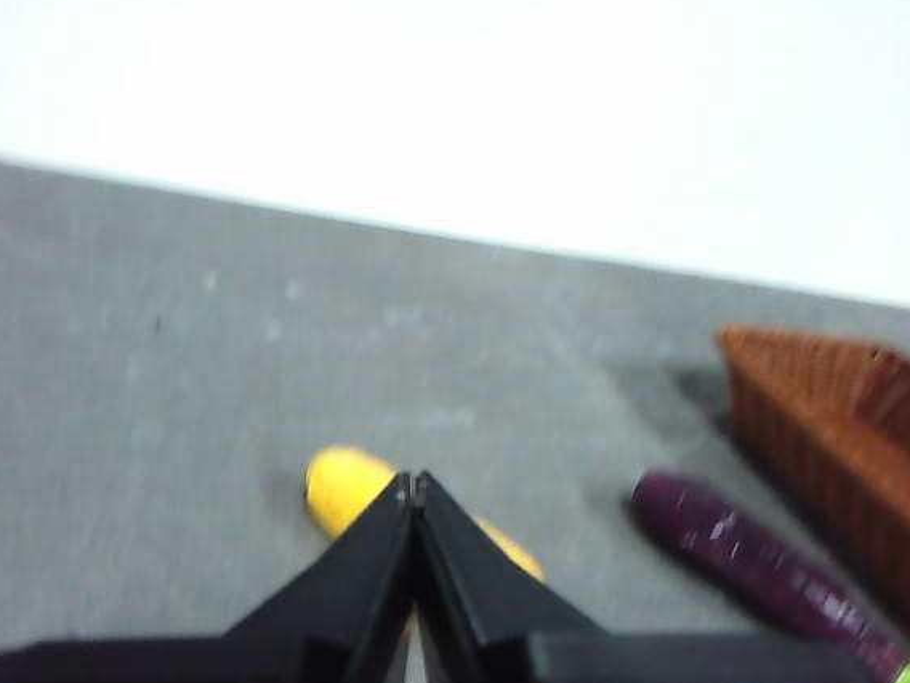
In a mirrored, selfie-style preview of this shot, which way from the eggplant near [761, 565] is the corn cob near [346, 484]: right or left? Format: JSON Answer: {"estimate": "right"}
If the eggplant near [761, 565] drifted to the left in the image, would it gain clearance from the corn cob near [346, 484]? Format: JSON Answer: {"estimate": "no"}
